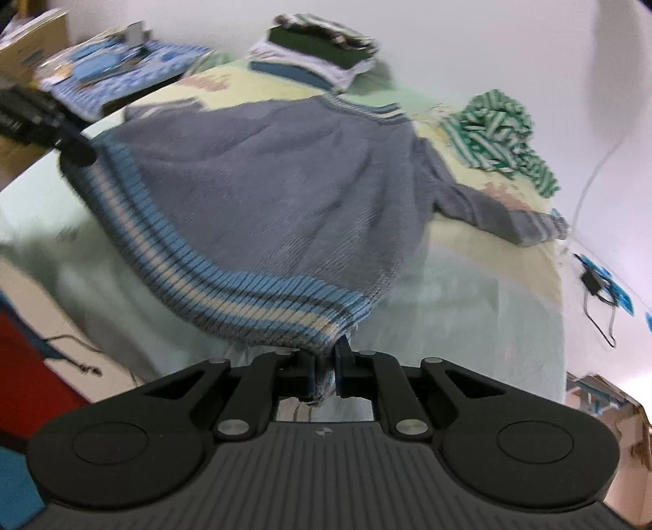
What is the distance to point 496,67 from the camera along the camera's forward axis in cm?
52.8

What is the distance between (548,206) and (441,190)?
29.8 centimetres

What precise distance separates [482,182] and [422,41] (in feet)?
1.399

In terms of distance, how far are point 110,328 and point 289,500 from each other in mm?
232

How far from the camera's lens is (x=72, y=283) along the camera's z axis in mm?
207

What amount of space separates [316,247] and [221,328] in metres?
0.128

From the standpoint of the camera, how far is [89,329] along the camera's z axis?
19.0 centimetres

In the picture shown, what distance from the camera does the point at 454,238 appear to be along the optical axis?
34.5 cm

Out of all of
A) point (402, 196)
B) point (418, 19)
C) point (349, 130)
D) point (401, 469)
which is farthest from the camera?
point (418, 19)

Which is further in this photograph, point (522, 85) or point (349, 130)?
point (522, 85)

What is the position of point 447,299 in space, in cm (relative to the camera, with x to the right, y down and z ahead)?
(12.1, 3.3, 28.5)

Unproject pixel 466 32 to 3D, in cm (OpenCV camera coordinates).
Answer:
(33.1, -55.4, 49.8)

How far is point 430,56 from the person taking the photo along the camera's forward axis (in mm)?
585

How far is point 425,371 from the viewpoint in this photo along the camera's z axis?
8.5cm

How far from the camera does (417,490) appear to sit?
0.039 meters

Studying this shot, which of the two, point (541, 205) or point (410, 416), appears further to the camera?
point (541, 205)

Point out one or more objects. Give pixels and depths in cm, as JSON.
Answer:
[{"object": "sweater", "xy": [265, 184], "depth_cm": 31.7}]

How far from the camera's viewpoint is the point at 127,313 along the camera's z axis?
0.679ft
